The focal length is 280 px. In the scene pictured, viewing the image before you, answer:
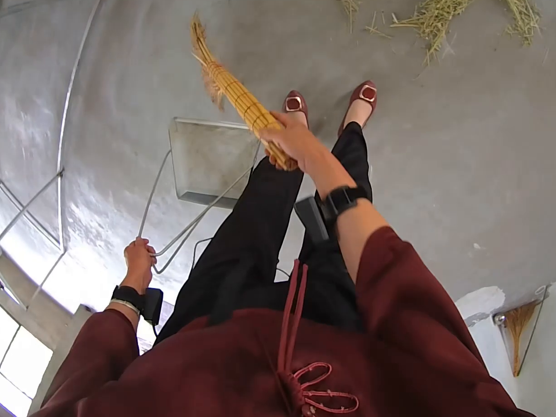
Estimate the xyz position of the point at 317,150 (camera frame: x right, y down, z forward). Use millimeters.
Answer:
(59, -86, 407)

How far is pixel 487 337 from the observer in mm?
1681

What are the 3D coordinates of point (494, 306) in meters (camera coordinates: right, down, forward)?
(1.673, 0.835, 1.604)

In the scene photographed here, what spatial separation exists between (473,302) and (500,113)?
1503 millimetres

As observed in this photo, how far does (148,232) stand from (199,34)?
1.219m

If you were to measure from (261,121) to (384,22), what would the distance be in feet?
1.976

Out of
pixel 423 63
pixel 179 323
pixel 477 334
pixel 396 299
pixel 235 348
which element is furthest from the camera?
pixel 477 334

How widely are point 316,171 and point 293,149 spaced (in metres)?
0.053

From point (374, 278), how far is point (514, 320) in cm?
241.4

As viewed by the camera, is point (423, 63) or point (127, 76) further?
point (127, 76)

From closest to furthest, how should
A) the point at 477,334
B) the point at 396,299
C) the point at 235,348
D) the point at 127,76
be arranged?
the point at 235,348 < the point at 396,299 < the point at 127,76 < the point at 477,334

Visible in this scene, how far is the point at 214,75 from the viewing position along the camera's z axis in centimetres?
60.6

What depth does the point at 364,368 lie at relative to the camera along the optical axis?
19.8cm

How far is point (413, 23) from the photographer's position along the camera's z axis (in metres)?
0.663

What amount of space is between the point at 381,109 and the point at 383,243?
0.704 metres

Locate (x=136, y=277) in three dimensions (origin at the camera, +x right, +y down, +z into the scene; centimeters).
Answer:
(-28.4, 14.4, 50.0)

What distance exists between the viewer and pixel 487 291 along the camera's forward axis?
1504 millimetres

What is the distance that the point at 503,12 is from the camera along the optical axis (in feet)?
1.758

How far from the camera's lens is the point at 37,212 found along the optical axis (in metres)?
1.838

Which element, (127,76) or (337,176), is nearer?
(337,176)

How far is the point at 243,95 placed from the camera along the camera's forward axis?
1.727 feet

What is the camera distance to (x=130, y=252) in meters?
0.534

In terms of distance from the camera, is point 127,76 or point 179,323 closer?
point 179,323
